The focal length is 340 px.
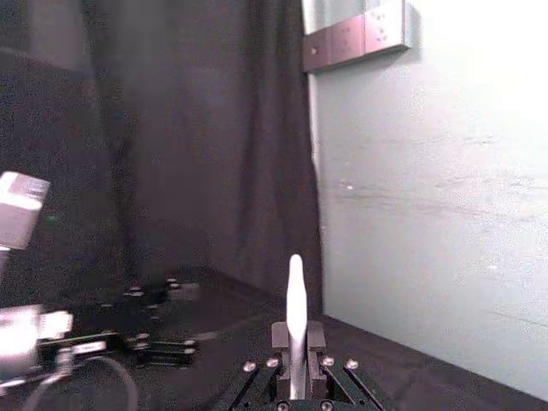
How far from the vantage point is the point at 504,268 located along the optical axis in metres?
0.635

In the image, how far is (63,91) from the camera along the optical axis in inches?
25.76

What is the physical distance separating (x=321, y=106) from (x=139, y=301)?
70.1cm

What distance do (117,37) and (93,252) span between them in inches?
18.07

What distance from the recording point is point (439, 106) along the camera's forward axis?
26.62 inches

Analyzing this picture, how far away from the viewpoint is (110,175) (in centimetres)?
73.3

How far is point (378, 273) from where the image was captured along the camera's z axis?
83.6 centimetres

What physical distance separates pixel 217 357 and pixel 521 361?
0.584 meters

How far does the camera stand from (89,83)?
678mm

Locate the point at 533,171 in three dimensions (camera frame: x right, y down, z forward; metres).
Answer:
(0.453, -0.061, 0.584)

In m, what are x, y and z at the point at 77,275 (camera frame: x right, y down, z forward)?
(-0.424, 0.149, 0.724)

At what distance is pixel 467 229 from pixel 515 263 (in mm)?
100

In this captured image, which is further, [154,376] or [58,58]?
[58,58]

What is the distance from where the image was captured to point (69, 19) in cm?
63.9

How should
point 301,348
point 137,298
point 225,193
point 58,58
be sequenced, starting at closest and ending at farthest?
1. point 301,348
2. point 137,298
3. point 58,58
4. point 225,193

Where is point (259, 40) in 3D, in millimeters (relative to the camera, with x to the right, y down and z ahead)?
(-36, -413, 837)

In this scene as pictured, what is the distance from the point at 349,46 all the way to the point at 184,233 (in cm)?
59.3

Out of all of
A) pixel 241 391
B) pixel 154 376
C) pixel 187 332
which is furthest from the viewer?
pixel 187 332

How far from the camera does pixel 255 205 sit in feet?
2.975

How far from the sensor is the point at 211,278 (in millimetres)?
792

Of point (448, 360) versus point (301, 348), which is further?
point (448, 360)

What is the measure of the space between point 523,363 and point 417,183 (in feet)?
1.301

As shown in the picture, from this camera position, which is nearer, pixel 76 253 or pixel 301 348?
pixel 301 348
